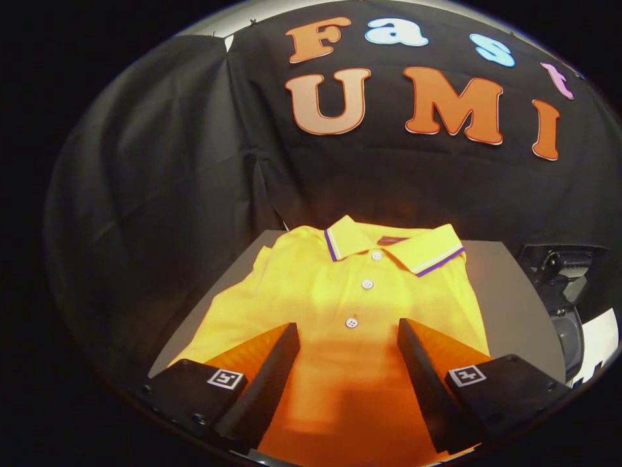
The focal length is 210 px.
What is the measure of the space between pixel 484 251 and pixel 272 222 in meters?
0.82

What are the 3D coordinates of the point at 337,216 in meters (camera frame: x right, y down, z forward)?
(0.114, -0.084, 0.913)

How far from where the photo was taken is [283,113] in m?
0.71

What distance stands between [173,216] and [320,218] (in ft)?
2.07

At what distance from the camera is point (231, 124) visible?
0.69 metres

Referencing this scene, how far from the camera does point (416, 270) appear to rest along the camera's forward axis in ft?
0.64

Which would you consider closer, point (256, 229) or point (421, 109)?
point (421, 109)

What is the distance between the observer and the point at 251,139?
776mm

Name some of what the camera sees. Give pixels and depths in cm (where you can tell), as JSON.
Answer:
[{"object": "yellow polo shirt", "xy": [344, 292]}, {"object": "grey table", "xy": [506, 285], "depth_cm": 16.4}]

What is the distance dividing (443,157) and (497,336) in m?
0.69

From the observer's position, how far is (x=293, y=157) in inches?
32.26

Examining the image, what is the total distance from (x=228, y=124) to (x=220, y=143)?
104 millimetres

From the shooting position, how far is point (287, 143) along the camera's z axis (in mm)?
786

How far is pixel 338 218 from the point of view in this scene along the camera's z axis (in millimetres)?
912

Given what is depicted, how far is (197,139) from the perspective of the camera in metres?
0.59

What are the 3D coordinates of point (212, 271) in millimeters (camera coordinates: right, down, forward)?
(-400, 166, 751)

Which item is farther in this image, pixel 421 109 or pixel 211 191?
pixel 211 191
